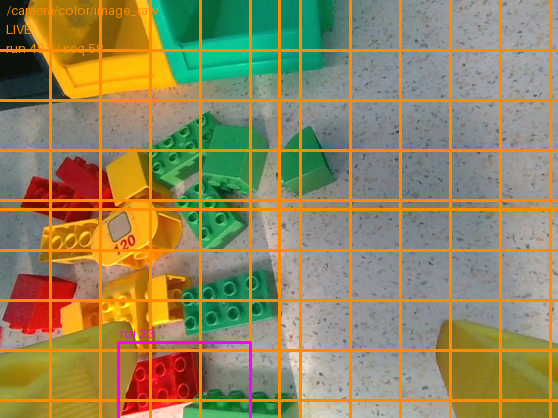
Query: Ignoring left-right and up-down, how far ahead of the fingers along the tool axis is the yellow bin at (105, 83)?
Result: ~24.6cm
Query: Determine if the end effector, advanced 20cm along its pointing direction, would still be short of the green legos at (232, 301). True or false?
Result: False
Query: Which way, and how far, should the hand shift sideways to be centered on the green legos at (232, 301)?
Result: Left by 3.3cm
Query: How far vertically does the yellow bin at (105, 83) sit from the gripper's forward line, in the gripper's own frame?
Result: Up by 4.3cm
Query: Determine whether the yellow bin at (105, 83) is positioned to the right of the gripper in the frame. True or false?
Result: False
